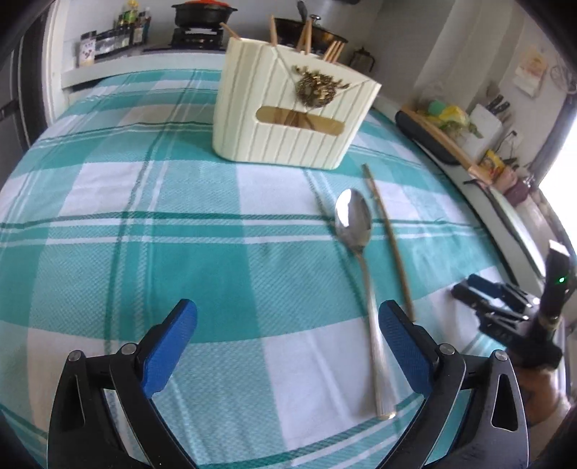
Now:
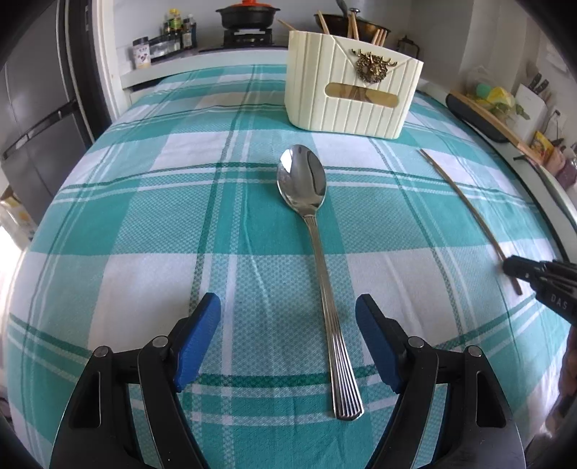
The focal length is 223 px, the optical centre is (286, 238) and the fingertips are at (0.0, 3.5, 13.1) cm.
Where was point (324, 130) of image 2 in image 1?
[251, 161]
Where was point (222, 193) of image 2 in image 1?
[126, 258]
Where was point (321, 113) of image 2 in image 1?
[249, 141]
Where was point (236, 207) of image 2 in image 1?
[140, 279]
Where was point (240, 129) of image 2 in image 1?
[156, 159]
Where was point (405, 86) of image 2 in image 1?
[354, 111]
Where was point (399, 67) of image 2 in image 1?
[351, 90]
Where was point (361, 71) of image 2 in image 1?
[303, 93]
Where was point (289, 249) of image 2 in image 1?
[197, 336]
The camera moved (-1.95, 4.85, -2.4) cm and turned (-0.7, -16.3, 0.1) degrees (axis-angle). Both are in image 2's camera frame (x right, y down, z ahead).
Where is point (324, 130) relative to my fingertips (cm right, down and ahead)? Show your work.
Match in image 1: (251, 161)
Lens distortion: too large to triangulate
Depth by eye ≈ 25.0 cm
Right of the camera ≈ 4.6 cm
Down from the camera ≈ -13.4 cm
Offset = (right, down, depth) - fingertips = (4.6, -13.4, 25.0) - (0.0, 3.5, 13.1) = (4.6, -16.9, 11.9) cm
If I closed now, would that point be between the fingertips? no
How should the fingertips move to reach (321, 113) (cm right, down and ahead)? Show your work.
Match in image 1: (249, 141)
Lens distortion: too large to triangulate
Depth by eye ≈ 23.0 cm
Right of the camera ≈ 4.1 cm
Down from the camera ≈ -14.7 cm
Offset = (right, down, depth) - fingertips = (4.1, -14.7, 23.0) - (0.0, 3.5, 13.1) = (4.1, -18.2, 9.9) cm
If I closed now, would that point be between the fingertips? no
